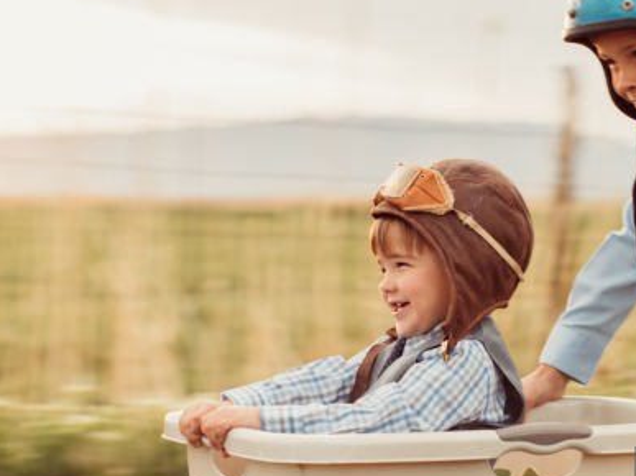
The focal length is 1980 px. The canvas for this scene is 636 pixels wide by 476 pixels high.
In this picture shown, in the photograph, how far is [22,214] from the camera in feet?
25.7

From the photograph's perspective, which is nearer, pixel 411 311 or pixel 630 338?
pixel 411 311

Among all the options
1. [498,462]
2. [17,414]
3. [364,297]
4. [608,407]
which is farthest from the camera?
[364,297]

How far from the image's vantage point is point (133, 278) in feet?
25.6

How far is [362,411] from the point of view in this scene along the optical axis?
3.55 meters

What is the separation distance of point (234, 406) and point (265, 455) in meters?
0.24

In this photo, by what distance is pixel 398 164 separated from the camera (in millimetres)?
3792

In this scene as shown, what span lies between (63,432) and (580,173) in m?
3.26

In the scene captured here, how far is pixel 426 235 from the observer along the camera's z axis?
367 cm

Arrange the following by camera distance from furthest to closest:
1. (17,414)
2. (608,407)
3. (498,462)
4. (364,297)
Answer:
(364,297)
(17,414)
(608,407)
(498,462)

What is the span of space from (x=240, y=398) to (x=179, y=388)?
3727 millimetres

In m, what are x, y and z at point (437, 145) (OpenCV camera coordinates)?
(0.53, -0.41, 8.78)

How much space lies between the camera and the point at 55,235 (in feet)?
25.6

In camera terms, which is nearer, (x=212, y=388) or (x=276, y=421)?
(x=276, y=421)

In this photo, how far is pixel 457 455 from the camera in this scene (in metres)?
3.34

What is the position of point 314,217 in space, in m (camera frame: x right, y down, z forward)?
(-0.01, -0.08, 8.21)

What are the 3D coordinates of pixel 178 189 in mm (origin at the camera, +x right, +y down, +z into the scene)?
(-570, -197, 8224)

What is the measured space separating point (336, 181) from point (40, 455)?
8.02ft

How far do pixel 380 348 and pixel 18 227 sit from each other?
13.4 ft

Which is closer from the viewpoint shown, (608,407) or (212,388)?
(608,407)

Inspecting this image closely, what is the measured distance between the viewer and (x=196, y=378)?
299 inches

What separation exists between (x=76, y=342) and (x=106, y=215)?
0.60 m

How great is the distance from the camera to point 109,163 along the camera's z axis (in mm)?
8203
